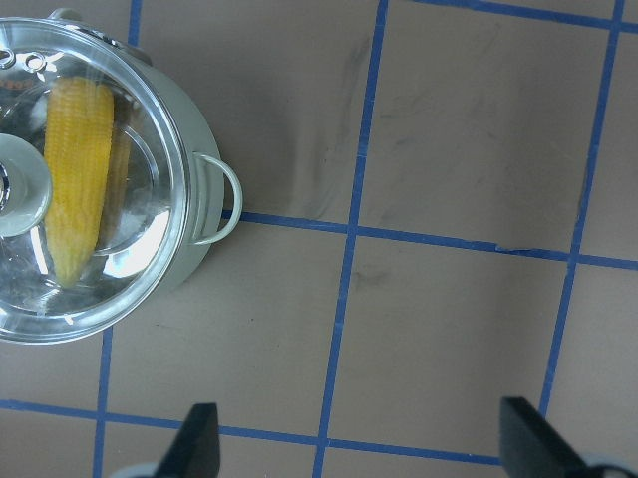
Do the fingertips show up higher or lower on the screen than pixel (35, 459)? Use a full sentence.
The fingertips are higher in the picture.

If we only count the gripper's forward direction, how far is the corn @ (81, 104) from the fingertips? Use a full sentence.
In the gripper's forward direction, the gap from the tips to the corn @ (81, 104) measures 226 millimetres.

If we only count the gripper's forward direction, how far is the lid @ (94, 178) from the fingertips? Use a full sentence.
In the gripper's forward direction, the gap from the tips to the lid @ (94, 178) measures 227 millimetres.

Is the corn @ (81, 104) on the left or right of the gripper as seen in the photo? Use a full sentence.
To reach the corn @ (81, 104), the hand has to go left.

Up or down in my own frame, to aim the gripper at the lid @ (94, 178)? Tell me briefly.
Go up.

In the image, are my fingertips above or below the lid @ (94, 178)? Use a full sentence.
In the image, the fingertips are below the lid @ (94, 178).

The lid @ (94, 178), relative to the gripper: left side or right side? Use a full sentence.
In the photo, the lid @ (94, 178) is found to the left of the gripper.

